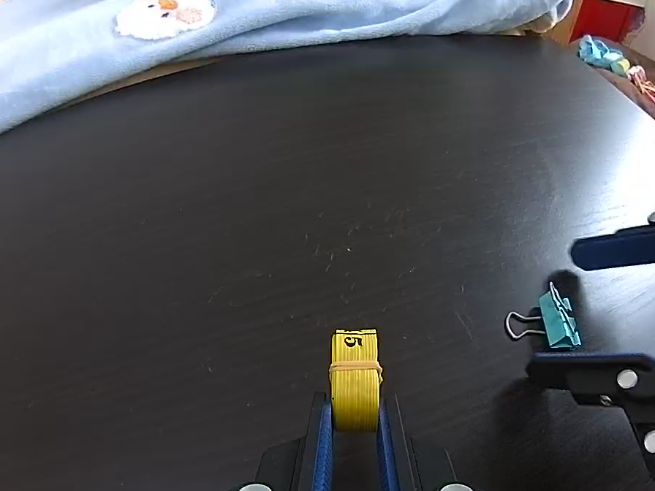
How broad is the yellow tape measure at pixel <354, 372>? 0.013 metres or so.
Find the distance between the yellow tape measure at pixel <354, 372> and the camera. Estimated at 0.116 metres.
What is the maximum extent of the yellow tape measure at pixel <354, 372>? I'd put the yellow tape measure at pixel <354, 372> at 0.027 metres.
